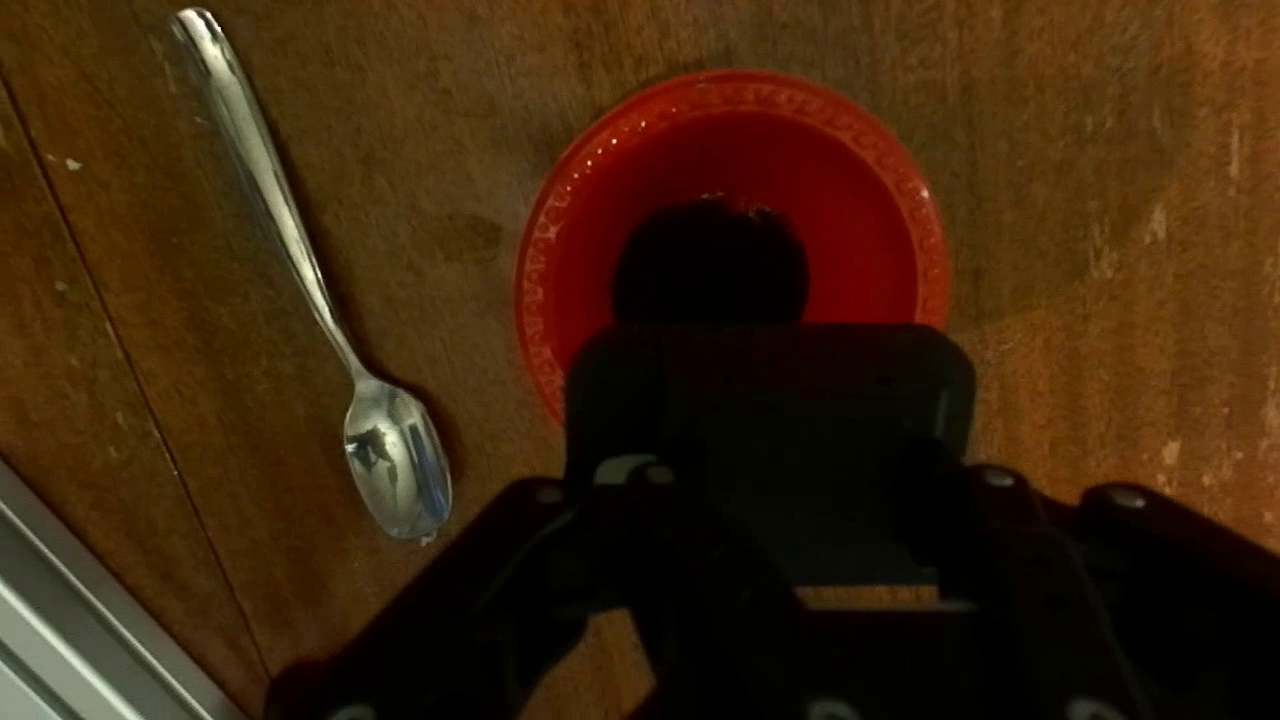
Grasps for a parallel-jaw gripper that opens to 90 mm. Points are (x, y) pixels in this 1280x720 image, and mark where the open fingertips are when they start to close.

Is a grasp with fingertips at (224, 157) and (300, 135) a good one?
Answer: No

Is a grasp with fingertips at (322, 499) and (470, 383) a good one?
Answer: Yes

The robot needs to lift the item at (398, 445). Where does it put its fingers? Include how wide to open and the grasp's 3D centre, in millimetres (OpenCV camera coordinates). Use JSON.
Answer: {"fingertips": [[307, 340], [377, 317]], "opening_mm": 29, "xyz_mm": [-120, -13, 291]}

